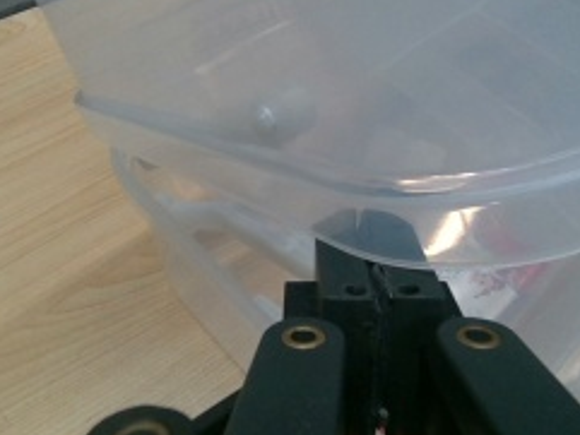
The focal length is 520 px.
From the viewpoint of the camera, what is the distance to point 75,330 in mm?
262

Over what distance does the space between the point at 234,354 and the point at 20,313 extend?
0.364 feet

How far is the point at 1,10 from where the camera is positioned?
4.472 feet

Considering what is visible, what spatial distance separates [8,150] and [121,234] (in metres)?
0.099

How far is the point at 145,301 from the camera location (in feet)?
0.893

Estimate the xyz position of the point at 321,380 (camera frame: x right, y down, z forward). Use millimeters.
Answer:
(4, 21, 65)

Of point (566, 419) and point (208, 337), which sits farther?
point (208, 337)

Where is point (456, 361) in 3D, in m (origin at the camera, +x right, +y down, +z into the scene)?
(0.022, 0.019, 0.068)

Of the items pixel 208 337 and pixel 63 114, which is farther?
pixel 63 114

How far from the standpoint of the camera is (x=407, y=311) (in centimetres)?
8.2

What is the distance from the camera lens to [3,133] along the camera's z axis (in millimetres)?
334

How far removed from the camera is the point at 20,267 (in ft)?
0.918

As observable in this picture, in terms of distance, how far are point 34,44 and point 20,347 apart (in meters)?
0.234

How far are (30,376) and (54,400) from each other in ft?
0.058

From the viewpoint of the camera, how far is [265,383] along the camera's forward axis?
6.4 centimetres

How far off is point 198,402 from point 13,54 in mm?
287

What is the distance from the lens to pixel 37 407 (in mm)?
240

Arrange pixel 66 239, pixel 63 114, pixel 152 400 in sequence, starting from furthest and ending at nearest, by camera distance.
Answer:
pixel 63 114 → pixel 66 239 → pixel 152 400

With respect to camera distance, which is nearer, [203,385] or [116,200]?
[203,385]

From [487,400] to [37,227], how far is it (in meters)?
0.287

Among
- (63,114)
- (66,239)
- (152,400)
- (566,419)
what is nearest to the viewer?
(566,419)

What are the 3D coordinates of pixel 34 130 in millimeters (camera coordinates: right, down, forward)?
(-162, -55, 337)

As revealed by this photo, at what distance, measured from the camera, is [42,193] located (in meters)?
0.308
